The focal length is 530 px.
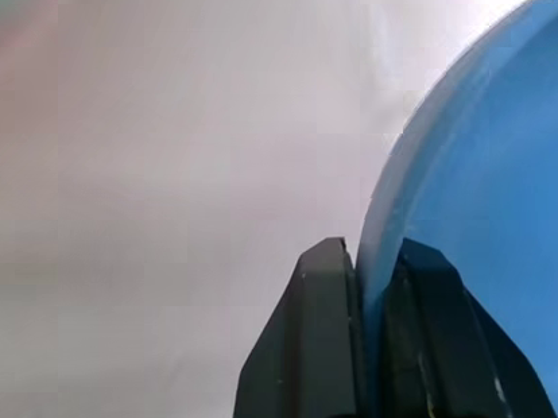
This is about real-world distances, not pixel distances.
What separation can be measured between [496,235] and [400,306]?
2.32 inches

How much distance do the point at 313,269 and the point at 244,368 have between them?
0.017 m

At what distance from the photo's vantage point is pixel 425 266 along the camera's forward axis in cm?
7.6

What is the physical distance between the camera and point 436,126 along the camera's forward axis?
0.069m

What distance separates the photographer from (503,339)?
0.221ft

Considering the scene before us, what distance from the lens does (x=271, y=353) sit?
6.7 cm

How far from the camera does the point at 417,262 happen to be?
0.076m

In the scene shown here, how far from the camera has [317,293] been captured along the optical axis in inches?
2.79

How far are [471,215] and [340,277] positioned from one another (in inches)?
2.17

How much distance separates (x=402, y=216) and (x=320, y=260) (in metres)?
0.014

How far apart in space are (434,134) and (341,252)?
0.023 metres

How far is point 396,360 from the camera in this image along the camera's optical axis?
0.065m

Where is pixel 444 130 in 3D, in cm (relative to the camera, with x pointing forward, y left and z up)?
(6.8, -2.2, 1.0)

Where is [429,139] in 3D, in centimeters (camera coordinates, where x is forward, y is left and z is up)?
(6.9, -2.0, 0.9)

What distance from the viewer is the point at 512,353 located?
0.066m

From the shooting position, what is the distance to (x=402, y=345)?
6.6 centimetres

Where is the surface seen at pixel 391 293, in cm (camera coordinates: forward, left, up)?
(7.3, -1.6, -1.2)
